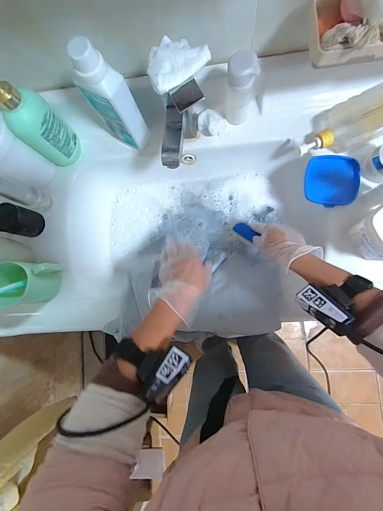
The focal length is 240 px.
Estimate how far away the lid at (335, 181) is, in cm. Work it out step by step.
Edge pixels: (303, 181), (360, 181)
True size ≈ 10.9 cm
Size in pixels = 360 − 303 = 57 px
Distance from the camera = focal length × true size ÷ size in pixels = 240 × 10.9 ÷ 57 = 45.9 cm
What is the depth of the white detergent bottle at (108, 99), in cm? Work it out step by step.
Edge pixels: (70, 39), (143, 146)
True size ≈ 22.0 cm
Size in pixels = √((143 − 70)² + (146 − 39)²) = 130 px
Distance from the camera = focal length × true size ÷ size in pixels = 240 × 22.0 ÷ 130 = 40.6 cm
